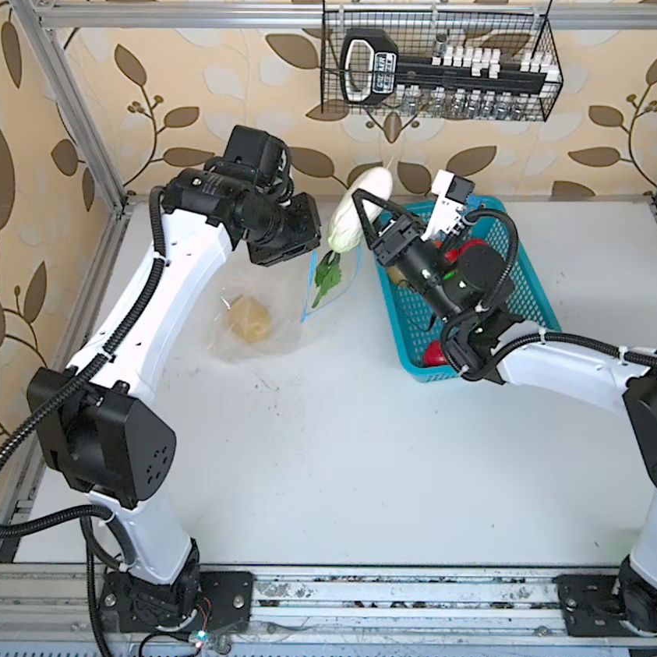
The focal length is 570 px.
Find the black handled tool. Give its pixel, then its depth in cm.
(372, 71), 85.3 cm
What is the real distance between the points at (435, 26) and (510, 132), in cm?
29.5
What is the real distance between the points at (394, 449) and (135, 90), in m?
0.785
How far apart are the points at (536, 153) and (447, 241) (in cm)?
55.4
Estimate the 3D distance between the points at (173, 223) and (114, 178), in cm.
76.1
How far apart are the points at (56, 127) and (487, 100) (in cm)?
78.2
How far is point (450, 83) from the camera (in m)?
0.848
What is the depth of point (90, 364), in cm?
46.5
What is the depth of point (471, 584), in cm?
77.4
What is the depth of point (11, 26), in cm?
91.2
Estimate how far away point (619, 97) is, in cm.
106.5
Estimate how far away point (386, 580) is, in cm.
78.0
